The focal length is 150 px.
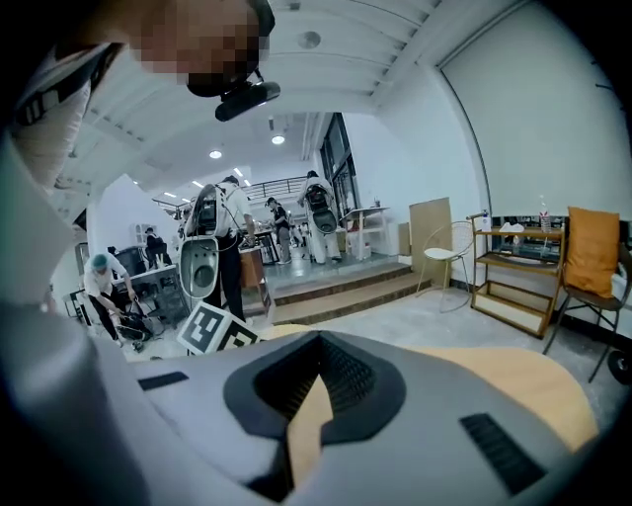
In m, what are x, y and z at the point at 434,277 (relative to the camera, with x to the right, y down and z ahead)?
(1.349, 0.254, 1.523)

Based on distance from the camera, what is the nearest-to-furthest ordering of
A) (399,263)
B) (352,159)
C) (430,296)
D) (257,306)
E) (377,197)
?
1. (430,296)
2. (257,306)
3. (399,263)
4. (377,197)
5. (352,159)

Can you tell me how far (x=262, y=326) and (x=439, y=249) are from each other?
1.96 m

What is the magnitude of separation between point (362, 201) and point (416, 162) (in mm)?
1587

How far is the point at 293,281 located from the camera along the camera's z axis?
1988 mm

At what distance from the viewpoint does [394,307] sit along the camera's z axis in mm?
1306

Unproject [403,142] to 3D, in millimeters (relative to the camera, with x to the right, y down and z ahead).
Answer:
(1111, -1515, 1573)

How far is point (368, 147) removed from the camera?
2.33 meters

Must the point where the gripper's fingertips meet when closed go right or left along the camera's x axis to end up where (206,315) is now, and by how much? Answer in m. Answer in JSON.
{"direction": "left", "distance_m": 0.137}

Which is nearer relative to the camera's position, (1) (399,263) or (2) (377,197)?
(1) (399,263)

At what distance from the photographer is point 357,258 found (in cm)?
238.3

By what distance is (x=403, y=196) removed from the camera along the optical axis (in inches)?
74.49

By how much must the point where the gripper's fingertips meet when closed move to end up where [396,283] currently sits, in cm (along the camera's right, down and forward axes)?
(89.3, 26.6, 151.7)

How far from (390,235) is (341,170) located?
3.21 metres

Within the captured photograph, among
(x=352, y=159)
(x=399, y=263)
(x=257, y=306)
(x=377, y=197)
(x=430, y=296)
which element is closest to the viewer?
(x=430, y=296)

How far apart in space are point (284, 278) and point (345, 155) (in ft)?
12.32

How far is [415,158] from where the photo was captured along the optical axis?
148.9 cm

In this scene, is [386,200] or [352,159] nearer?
[386,200]

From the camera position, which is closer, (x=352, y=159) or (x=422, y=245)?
(x=422, y=245)

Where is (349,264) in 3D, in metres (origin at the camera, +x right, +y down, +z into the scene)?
(0.418, 0.125, 2.153)

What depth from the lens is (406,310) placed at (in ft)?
3.96

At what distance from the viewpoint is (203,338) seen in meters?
0.14

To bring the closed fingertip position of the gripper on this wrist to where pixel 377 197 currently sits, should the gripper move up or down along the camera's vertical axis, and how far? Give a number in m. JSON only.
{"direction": "up", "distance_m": 1.115}

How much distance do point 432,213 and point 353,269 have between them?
48.16 inches

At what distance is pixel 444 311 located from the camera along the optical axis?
1025mm

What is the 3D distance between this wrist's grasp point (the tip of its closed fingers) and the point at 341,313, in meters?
1.36

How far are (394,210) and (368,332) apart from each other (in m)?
1.88
